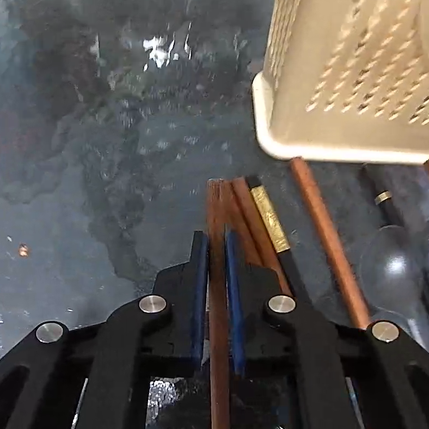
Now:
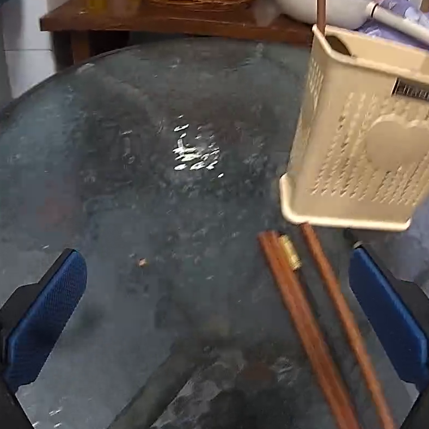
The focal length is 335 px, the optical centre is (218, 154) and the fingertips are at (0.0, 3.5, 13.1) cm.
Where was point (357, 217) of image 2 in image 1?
[381, 147]
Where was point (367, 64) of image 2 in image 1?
out of view
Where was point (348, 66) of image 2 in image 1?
out of view
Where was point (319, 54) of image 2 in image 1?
out of view
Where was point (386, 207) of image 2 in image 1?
out of view
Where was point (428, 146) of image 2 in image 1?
out of view
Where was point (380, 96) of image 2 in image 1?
out of view
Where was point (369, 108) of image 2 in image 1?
out of view
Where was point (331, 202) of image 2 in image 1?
[342, 124]
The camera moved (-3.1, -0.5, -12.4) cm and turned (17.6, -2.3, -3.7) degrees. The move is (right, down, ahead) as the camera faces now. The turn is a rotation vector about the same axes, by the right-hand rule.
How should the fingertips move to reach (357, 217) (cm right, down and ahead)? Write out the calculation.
In image 1: (381, 147)
Lens distortion: too large to triangulate
Depth ≈ 28.2 cm
Right of the camera ≈ 12.6 cm
Down from the camera ≈ 5.8 cm
Offset = (right, down, depth) - fingertips = (12.6, 5.8, 28.2) - (0.0, 3.5, 13.1) = (12.6, 2.3, 15.1) cm
Is that point where the fingertips would close? no
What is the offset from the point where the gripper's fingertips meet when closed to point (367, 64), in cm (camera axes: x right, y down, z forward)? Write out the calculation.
In image 1: out of view, so can't triangulate
Depth ≈ 18.8 cm
Right of the camera ≈ 9.2 cm
Down from the camera ≈ -5.6 cm
Offset = (right, down, depth) - fingertips = (9.2, -5.6, 18.8) - (0.0, 3.5, 13.1) = (9.2, -9.1, 5.7) cm
Is that point where the fingertips would close? no
